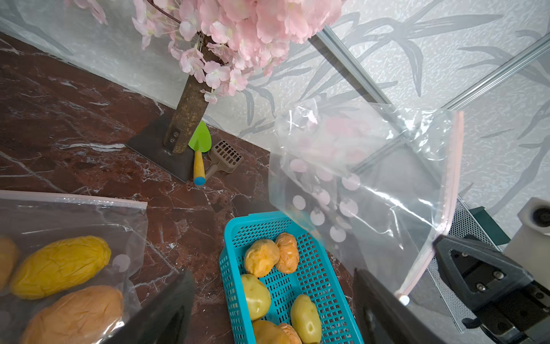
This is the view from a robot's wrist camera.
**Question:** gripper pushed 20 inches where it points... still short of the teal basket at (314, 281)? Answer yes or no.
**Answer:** No.

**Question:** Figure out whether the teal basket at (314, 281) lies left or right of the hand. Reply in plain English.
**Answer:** Compared with the jaws, the teal basket at (314, 281) is off to the right.

